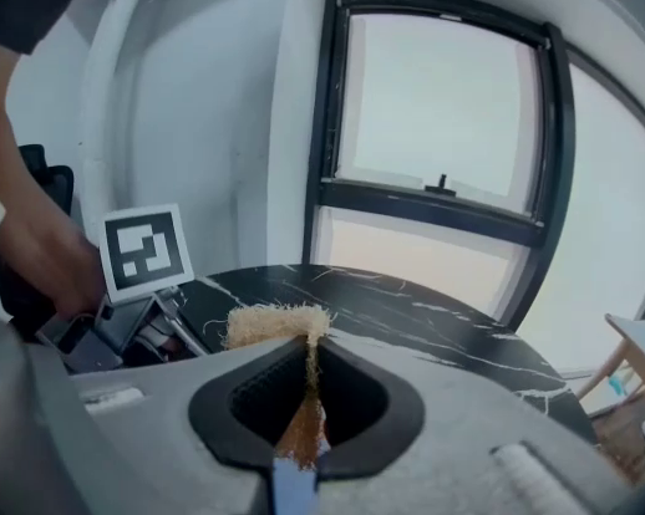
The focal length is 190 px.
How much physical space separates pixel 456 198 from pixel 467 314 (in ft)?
1.362

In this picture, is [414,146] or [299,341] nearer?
[299,341]

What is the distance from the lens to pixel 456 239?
0.642 m

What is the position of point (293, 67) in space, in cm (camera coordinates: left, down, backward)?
(6.9, -47.6, -33.5)

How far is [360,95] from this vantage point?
54.7cm

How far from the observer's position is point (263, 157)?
1.204 feet

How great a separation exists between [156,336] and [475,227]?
834 millimetres

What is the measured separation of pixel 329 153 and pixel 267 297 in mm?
519

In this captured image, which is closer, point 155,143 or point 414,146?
point 155,143

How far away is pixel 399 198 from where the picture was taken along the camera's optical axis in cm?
60.3

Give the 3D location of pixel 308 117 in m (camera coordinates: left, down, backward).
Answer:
(0.042, -0.440, -0.497)

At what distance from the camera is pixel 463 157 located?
1.794 feet

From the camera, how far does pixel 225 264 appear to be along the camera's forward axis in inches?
19.32

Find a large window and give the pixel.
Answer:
[437, 108]

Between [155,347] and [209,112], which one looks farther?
[209,112]

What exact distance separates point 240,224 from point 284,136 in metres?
0.249

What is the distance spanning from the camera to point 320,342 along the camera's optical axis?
104 mm

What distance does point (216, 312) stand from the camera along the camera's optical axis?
297 mm

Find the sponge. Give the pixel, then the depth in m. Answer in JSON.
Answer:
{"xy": [275, 325], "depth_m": 0.109}
